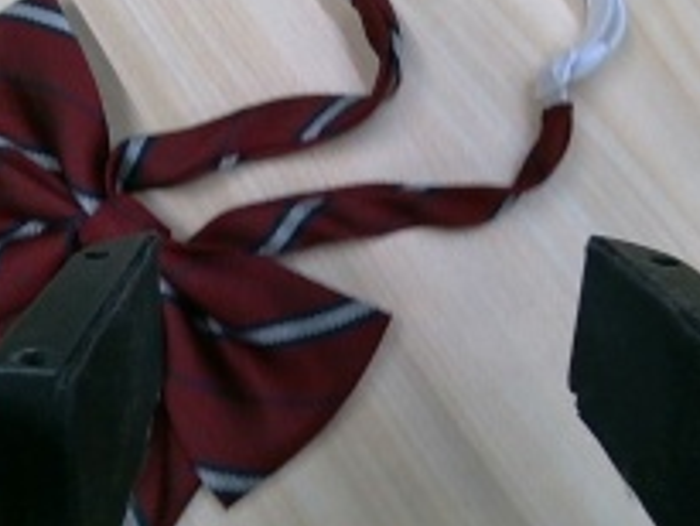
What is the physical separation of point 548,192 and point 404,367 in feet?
0.19

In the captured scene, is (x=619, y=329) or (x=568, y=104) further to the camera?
(x=568, y=104)

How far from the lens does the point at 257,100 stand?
18.6 cm

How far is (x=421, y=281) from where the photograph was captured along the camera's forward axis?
0.605ft

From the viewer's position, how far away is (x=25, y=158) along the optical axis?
0.545 feet

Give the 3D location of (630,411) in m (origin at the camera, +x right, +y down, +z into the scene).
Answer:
(0.033, 0.017, 0.091)

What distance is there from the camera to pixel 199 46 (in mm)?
186

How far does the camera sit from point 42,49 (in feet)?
0.56

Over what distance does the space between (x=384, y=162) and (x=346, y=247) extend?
0.02 meters

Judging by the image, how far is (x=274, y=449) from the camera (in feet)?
0.56

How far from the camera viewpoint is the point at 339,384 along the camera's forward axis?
0.17 metres

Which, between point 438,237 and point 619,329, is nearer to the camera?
point 619,329

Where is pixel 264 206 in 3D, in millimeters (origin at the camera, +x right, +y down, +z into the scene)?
(-21, -14, 176)

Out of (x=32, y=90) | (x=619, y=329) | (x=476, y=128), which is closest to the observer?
(x=619, y=329)

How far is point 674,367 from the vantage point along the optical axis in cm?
8.2

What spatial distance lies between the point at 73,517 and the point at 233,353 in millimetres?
103

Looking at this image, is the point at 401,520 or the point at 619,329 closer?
the point at 619,329

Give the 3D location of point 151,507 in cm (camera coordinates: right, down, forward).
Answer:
(-4.5, 5.5, 16.6)

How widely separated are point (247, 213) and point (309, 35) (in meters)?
0.05

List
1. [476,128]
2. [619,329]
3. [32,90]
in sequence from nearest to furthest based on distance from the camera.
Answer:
[619,329]
[32,90]
[476,128]

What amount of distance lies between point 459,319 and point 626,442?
9.2cm

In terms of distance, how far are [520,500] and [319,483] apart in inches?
1.87

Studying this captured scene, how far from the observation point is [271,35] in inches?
7.42
